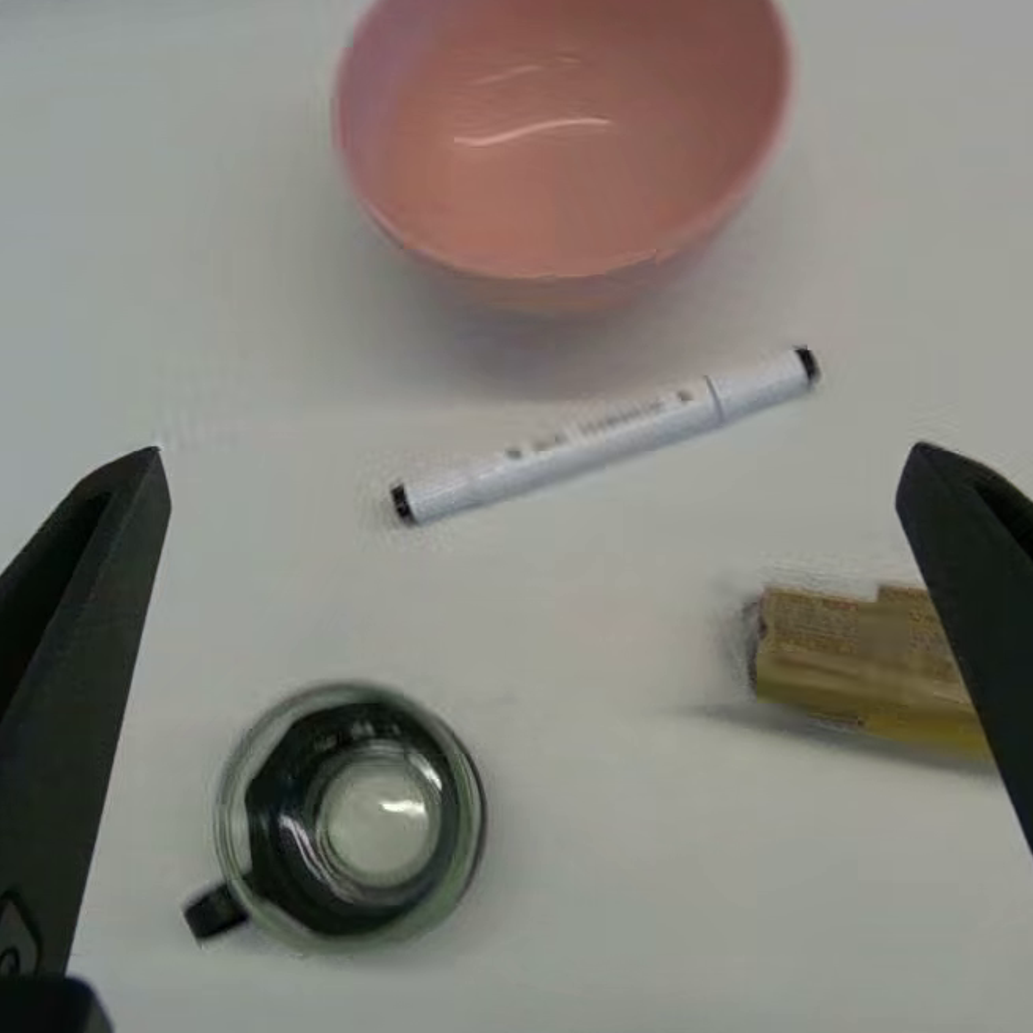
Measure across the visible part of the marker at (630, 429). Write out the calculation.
Physical span ≈ 16.0 cm
Opposite edges: (396, 512), (817, 364)
Span in pixels = √((817 − 396)² + (512 − 364)²) = 446 px
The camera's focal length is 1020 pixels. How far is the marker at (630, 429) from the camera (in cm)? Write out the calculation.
Depth = focal length × physical span ÷ span in pixels = 1020 × 16.0 ÷ 446 = 36.6 cm
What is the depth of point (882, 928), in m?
0.304
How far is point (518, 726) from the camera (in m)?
0.343
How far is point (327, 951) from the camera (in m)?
0.330
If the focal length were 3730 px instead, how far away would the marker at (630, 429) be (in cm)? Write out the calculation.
Depth = focal length × physical span ÷ span in pixels = 3730 × 16.0 ÷ 446 = 133.8 cm
